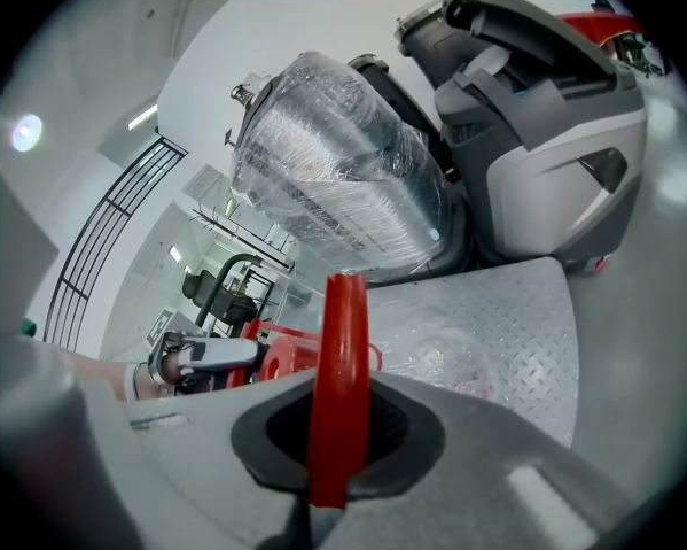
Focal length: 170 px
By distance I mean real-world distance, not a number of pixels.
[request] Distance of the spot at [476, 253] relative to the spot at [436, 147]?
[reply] Measured point to point, the spot at [436, 147] and the spot at [476, 253] are 0.837 meters apart.
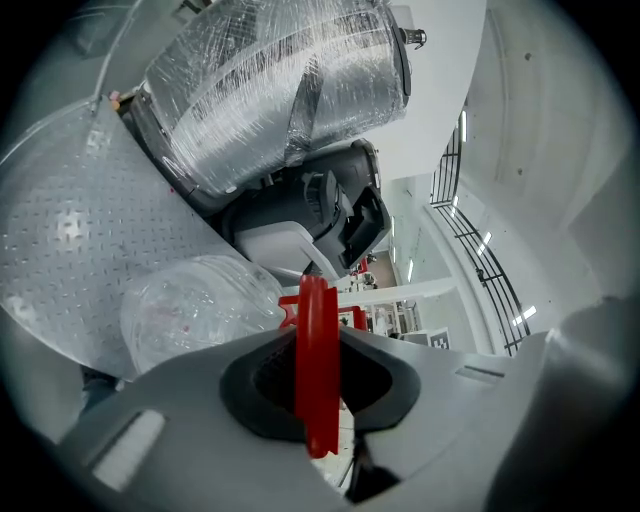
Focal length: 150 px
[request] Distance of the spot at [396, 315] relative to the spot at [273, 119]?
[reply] Measured point to point, the spot at [273, 119] and the spot at [396, 315] are 3.077 meters apart.
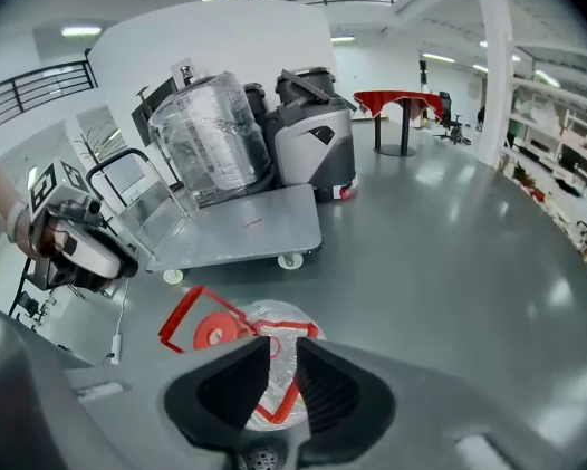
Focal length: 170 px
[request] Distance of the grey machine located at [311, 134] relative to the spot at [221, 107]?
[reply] Measured point to point, the spot at [221, 107] and the grey machine located at [311, 134] are 0.621 meters apart.
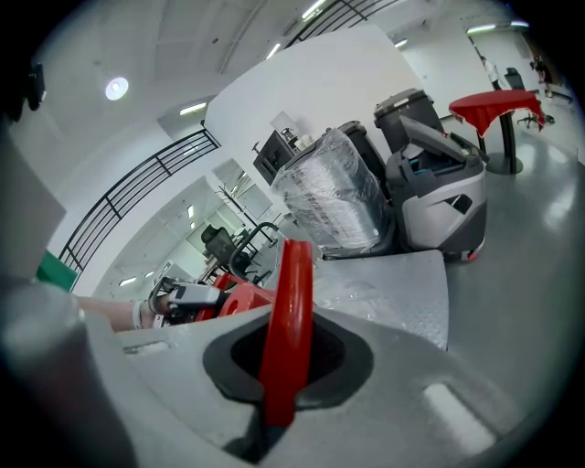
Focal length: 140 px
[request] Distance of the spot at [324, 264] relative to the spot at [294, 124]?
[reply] Measured point to point, the spot at [294, 124] and the spot at [324, 264] are 2.004 meters apart.
